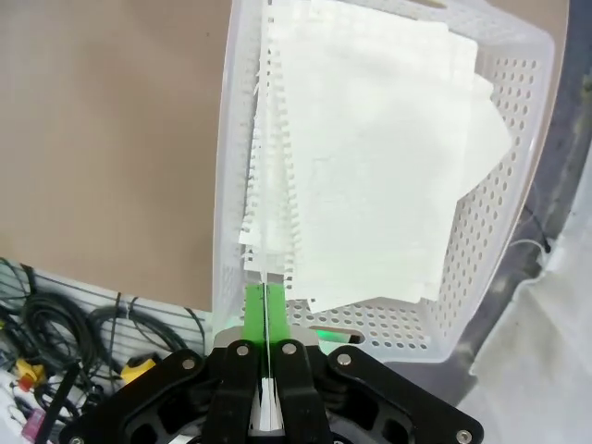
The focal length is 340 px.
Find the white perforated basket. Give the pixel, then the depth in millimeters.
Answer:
(231,175), 222 millimeters

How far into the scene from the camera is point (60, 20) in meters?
0.216

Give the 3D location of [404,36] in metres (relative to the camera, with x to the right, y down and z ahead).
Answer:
(0.082, -0.147, 0.216)

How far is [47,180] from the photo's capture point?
11.39 inches

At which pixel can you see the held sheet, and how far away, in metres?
(266,237), 0.291 metres

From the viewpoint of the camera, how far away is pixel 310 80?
0.236m

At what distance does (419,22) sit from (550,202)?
1.381m

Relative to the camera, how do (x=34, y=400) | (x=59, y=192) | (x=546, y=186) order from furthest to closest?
1. (x=546, y=186)
2. (x=34, y=400)
3. (x=59, y=192)

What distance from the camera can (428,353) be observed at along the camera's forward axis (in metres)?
0.277

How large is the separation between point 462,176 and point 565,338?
3.911 feet

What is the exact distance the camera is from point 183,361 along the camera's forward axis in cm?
9.7

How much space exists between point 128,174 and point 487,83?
1.074 ft

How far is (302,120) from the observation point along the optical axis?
0.820 feet

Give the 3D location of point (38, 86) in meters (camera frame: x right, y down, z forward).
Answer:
(-0.261, -0.145, 0.244)

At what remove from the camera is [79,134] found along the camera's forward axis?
0.268 m

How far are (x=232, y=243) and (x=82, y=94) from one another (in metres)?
0.203

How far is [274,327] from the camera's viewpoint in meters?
0.120

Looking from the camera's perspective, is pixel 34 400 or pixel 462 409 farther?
pixel 462 409
